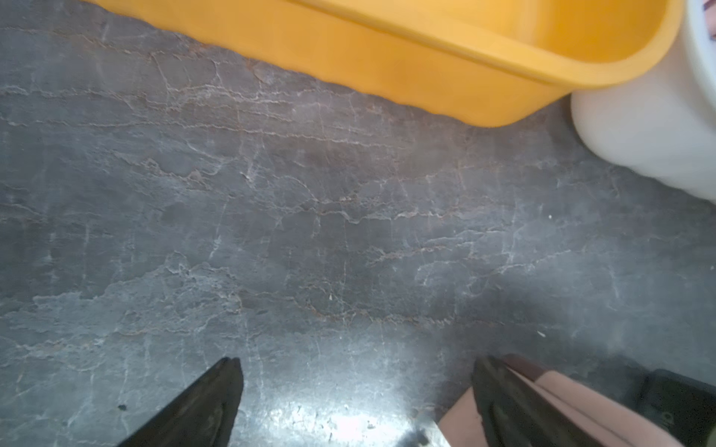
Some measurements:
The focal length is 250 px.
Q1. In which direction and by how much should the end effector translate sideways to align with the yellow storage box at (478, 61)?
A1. Right: 5 centimetres

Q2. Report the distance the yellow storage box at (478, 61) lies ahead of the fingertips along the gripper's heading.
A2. 5 centimetres

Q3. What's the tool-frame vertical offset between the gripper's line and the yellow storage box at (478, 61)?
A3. Up: 10 centimetres

